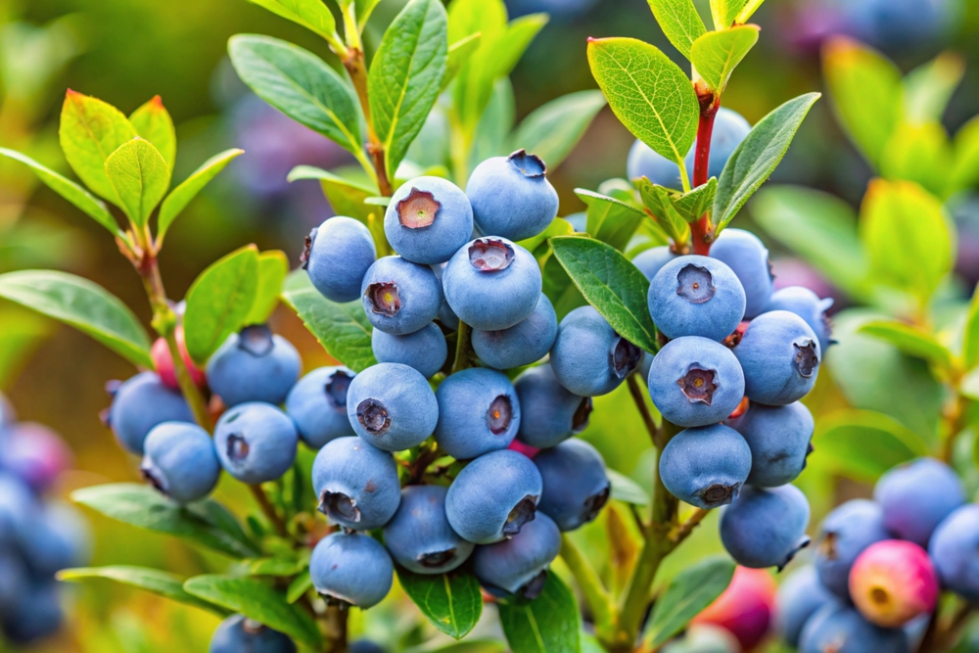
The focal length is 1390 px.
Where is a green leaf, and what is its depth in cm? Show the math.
Location: (169, 516)
Endpoints: (71, 492), (257, 549)
Size in the image = sqrt((257 - 71)^2 + (549 - 492)^2) = 195 px
Physical size: about 2.9 cm
Depth = focal length * physical size / size in the image = 1390 * 2.9 / 195 = 20.7 cm
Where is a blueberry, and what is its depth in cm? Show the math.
Location: (846, 541)
Endpoints: (823, 585), (867, 500)
Size in the image = sqrt((867 - 823)^2 + (585 - 500)^2) = 96 px
Physical size: about 1.6 cm
Depth = focal length * physical size / size in the image = 1390 * 1.6 / 96 = 23.2 cm
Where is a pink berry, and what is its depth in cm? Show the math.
Location: (893, 583)
Endpoints: (850, 585), (937, 581)
Size in the image = sqrt((937 - 850)^2 + (585 - 581)^2) = 87 px
Physical size: about 1.4 cm
Depth = focal length * physical size / size in the image = 1390 * 1.4 / 87 = 22.4 cm
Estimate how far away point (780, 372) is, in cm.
17.3
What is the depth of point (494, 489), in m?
0.175
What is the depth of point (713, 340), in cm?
17.4
